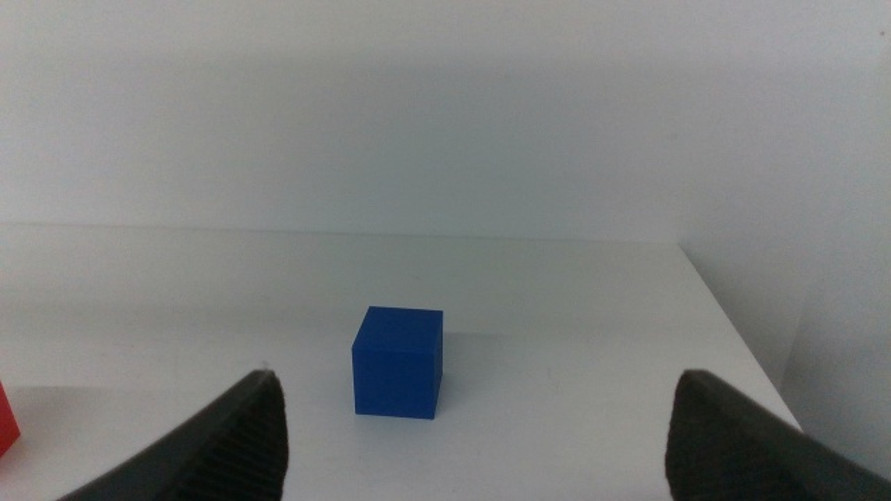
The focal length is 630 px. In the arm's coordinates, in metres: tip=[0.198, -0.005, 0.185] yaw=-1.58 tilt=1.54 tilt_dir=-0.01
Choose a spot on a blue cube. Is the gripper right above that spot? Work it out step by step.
Blue cube: pixel (397, 361)
Where the gripper would land: below the picture
Gap right in the picture ≈ -0.034 m
Gap up in the picture ≈ 0.226 m
Picture right, in the arm's axes = (cos(yaw), sin(yaw)) = (cos(-1.58), sin(-1.58)) = (-0.009, -1.000)
Picture up, in the arm's axes = (-sin(yaw), cos(yaw)) = (1.000, -0.009)
Move = gap right * picture right + gap up * picture up = -0.034 * (-0.009, -1.000) + 0.226 * (1.000, -0.009) = (0.226, 0.032) m
New position = tip + move = (0.198, -0.005) + (0.226, 0.032) = (0.424, 0.027) m
Distance to move = sqrt(0.226^2 + 0.032^2) = 0.228 m
Lined up (within 0.02 m)? 0.228 >= 0.02, so no
